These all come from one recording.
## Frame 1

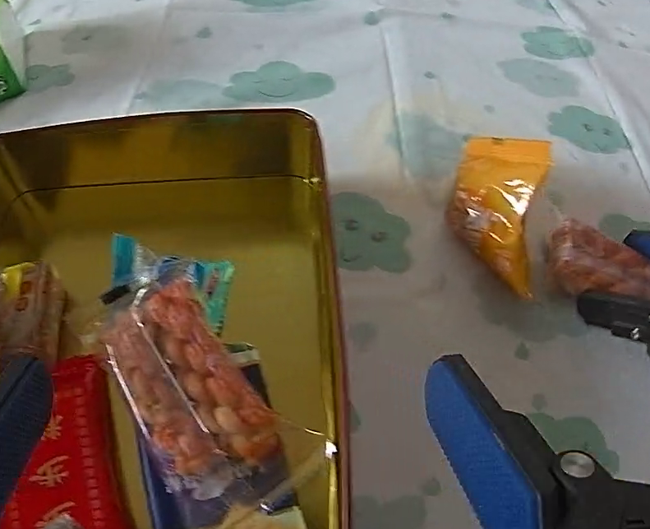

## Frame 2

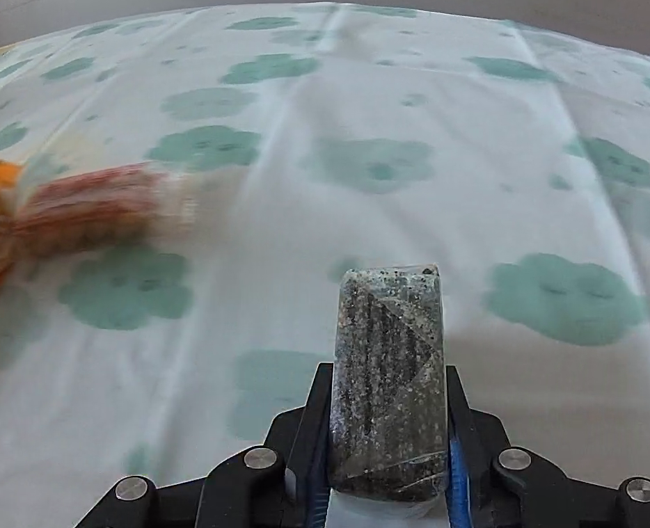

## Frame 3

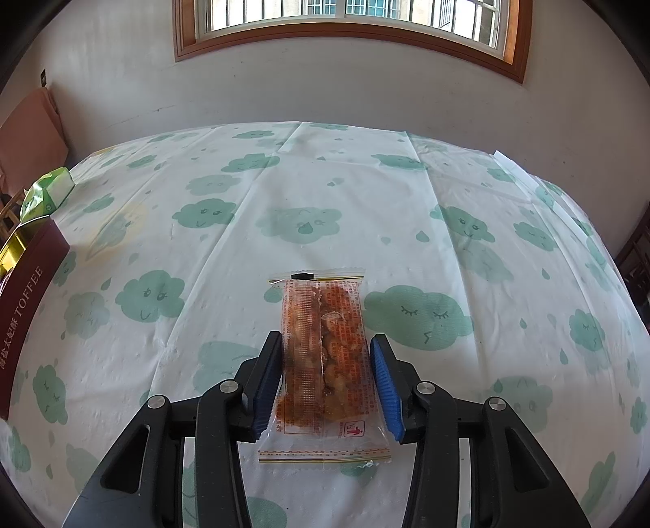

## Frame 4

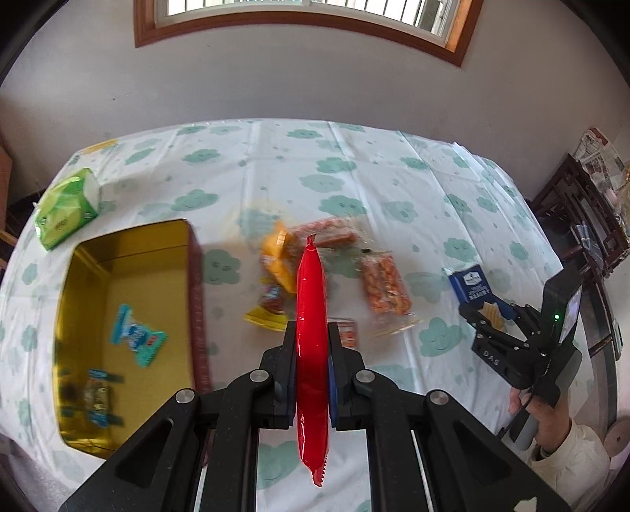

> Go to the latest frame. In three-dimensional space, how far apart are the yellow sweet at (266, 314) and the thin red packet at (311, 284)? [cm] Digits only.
11.5
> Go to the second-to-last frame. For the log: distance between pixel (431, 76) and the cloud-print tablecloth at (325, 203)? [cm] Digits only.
93.6
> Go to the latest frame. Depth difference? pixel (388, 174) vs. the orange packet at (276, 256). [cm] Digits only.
16.4
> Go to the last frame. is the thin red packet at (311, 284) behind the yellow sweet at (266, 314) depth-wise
no
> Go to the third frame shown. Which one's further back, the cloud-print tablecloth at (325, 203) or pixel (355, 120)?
pixel (355, 120)
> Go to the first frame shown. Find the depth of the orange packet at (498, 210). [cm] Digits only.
21.8
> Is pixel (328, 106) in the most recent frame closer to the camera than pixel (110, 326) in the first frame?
no
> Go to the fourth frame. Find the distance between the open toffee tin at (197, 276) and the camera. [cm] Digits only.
22.6
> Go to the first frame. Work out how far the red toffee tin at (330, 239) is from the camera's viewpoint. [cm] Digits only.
18.8
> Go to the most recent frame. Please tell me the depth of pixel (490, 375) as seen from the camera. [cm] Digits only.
22.4
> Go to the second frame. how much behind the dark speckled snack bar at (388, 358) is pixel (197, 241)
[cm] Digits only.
8.1
